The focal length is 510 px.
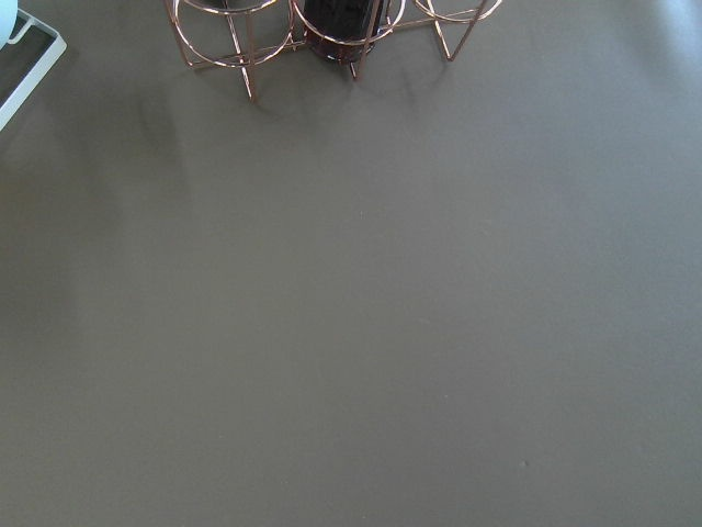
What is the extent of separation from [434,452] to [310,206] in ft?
0.705

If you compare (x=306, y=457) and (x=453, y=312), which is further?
(x=453, y=312)

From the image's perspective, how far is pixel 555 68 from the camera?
0.464 metres

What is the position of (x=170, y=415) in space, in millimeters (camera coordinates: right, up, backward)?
(-131, -108, -370)

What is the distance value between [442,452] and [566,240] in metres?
0.205

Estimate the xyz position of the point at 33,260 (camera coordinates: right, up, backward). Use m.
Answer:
(-0.235, 0.004, -0.376)

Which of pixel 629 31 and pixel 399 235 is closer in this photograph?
pixel 399 235

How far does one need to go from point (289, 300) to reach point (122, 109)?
201 millimetres

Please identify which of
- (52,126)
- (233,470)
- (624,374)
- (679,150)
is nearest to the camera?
(233,470)

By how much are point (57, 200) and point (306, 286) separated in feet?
0.652

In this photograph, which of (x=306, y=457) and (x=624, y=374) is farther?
(x=624, y=374)

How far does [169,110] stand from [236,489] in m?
0.295

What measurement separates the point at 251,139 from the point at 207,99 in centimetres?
4.9

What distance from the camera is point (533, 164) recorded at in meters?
0.445

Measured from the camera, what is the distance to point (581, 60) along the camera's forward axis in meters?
0.469

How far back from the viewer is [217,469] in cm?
36.8

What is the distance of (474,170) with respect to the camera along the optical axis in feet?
1.431

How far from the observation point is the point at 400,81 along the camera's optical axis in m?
0.441

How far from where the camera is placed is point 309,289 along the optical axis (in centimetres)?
40.0

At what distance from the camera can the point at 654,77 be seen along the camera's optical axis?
0.477 meters

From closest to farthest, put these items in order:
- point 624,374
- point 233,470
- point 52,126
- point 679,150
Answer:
point 233,470 < point 52,126 < point 624,374 < point 679,150

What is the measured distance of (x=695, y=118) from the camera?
0.476 m

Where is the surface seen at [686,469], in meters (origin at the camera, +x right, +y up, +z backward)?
(0.275, -0.167, -0.417)
